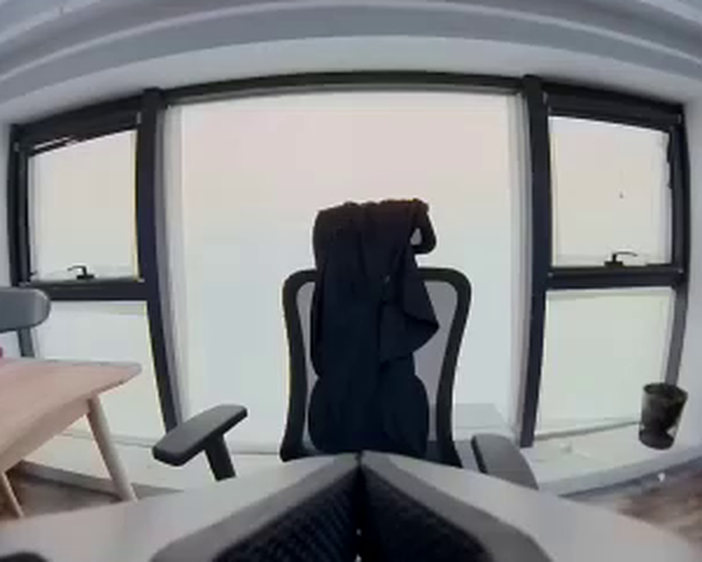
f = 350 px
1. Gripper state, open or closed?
The gripper is closed, with its fingertips together.
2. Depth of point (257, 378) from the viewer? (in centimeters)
154 centimetres
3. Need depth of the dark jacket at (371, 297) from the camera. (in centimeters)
92 centimetres
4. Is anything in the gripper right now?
No, the gripper isn't holding anything.
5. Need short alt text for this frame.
Office chair draped with dark clothing by large windows
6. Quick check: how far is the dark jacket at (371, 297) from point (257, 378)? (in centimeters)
88 centimetres
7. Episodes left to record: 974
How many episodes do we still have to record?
There are 974 episodes left to record.
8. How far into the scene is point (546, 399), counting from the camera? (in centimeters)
147 centimetres
